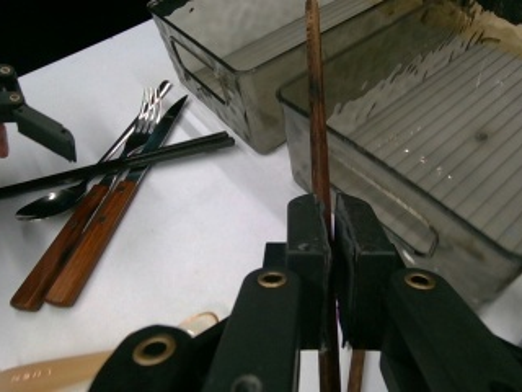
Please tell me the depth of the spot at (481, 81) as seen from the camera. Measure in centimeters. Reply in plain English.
The spot at (481, 81) appears at a camera distance of 29.1 cm.

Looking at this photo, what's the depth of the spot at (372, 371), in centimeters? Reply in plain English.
In camera coordinates, the spot at (372, 371) has a depth of 17.6 cm.

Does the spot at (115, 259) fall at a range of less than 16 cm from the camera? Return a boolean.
False

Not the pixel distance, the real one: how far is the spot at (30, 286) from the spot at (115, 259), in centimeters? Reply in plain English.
The distance of the spot at (30, 286) from the spot at (115, 259) is about 5.1 cm.

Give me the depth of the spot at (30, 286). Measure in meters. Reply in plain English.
The spot at (30, 286) is at a depth of 0.235 m.

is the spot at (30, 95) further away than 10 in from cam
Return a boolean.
True

